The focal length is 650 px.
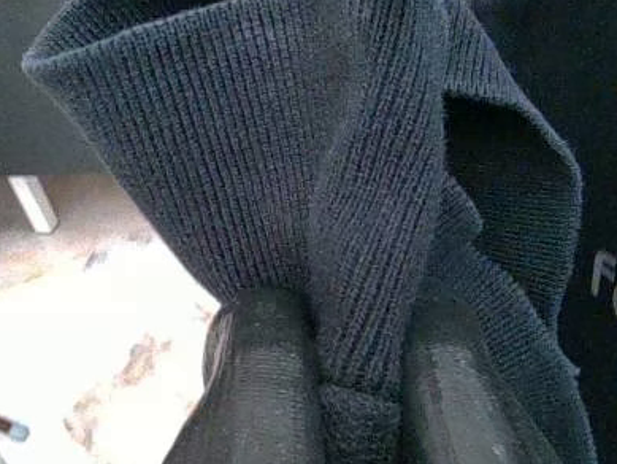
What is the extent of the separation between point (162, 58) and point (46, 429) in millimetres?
1008

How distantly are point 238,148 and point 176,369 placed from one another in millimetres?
989

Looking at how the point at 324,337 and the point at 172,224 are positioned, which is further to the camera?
the point at 172,224

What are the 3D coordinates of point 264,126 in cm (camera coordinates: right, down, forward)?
(-0.6, -1.5, 9.2)

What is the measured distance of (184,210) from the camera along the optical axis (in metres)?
0.10

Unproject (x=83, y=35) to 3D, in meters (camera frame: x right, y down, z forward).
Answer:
(-0.033, -0.028, 0.093)

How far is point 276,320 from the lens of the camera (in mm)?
80

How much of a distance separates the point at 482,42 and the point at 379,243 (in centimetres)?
4.3

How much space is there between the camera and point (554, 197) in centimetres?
11.7

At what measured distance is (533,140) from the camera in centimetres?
11.3

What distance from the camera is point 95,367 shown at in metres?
1.04

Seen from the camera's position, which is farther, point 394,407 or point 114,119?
point 114,119

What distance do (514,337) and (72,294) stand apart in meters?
1.18

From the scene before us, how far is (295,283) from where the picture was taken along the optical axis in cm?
9.3

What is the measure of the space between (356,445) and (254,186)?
4.3 centimetres

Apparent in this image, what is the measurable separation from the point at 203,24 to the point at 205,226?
2.9 centimetres

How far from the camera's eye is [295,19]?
8.7 centimetres

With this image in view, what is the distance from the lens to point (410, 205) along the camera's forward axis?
76 mm

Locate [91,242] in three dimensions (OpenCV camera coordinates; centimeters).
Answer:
(-44.3, 2.1, 129.4)

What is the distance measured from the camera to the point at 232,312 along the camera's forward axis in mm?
89

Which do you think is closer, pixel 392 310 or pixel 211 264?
pixel 392 310
